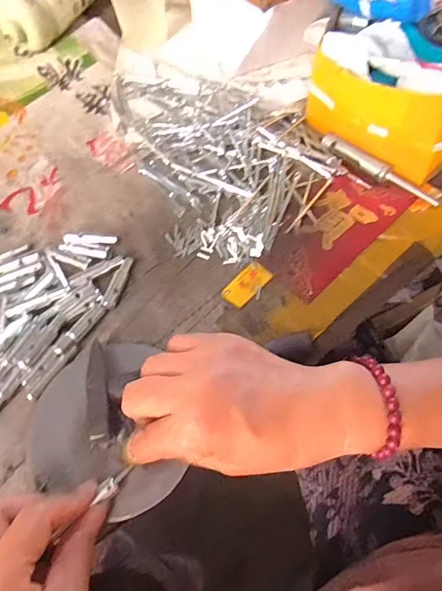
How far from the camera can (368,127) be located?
0.401 meters

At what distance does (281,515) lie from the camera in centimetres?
76.3

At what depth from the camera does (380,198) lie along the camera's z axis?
414 millimetres

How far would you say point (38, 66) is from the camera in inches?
21.86

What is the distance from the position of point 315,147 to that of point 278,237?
4.75 inches

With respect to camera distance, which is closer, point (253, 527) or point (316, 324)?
point (316, 324)

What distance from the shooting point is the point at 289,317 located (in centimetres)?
36.3

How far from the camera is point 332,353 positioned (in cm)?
45.8

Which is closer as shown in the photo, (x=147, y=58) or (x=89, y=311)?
(x=89, y=311)

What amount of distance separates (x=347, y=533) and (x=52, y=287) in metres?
0.387

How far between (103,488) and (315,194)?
12.33 inches

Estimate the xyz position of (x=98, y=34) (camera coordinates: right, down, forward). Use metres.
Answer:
(-0.163, -0.350, 0.576)

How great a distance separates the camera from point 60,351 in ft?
1.176

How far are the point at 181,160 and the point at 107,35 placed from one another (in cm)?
26.0

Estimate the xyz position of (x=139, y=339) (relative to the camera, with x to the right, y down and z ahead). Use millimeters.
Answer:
(-68, 37, 362)

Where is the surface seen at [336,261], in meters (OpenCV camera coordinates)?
(0.106, -0.031, 0.384)

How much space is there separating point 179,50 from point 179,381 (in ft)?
1.602

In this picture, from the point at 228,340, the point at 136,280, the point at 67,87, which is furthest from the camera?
the point at 67,87

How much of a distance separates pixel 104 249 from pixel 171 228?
0.067 m

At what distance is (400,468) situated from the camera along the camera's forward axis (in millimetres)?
425

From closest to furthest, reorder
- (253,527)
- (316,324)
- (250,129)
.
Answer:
(316,324)
(250,129)
(253,527)

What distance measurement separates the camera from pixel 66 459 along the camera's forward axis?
0.314 metres

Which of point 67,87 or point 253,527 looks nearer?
point 67,87
